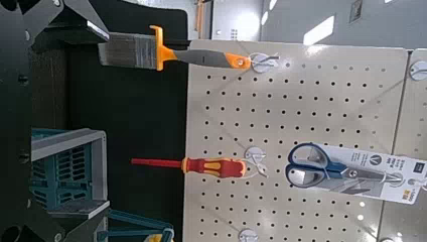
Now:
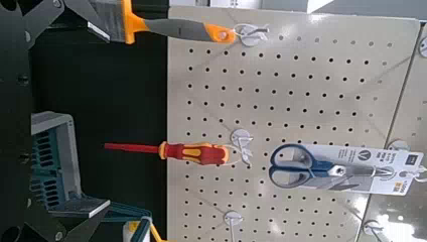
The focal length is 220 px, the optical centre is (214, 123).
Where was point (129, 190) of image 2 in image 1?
[146, 208]
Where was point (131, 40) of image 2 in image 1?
[160, 68]
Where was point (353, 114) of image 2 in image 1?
[357, 131]
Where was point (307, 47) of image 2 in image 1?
[311, 73]
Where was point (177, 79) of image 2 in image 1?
[196, 102]
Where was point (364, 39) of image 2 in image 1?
[360, 66]
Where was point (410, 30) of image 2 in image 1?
[400, 58]
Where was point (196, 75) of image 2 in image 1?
[213, 98]
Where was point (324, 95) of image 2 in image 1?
[329, 114]
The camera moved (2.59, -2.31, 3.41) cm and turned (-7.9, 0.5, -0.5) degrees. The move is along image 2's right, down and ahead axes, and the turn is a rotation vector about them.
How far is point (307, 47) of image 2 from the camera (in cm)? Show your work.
Same point in image 1: (311, 73)
Lens distortion: small
Without the rotation = (311, 73) rotated by (7.9, -0.5, 0.5) degrees = (313, 41)
Shift in x = 313 − 307 = 6 px, too small to triangulate
Depth ≈ 35.4 cm
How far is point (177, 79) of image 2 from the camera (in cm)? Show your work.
Same point in image 1: (196, 102)
Lens distortion: small
Without the rotation = (196, 102) rotated by (7.9, -0.5, 0.5) degrees = (194, 71)
Shift in x = 194 − 177 = 17 px
Pixels from centre = 194 − 214 = -20 px
Depth = (focal length × move right − pixels from centre × move ahead) ÷ shift = (220 × 2.59 − (-20) × 3.41) ÷ 17 = (569.8 − (-68.2)) ÷ 17 = 638 ÷ 17 = 37.5 cm
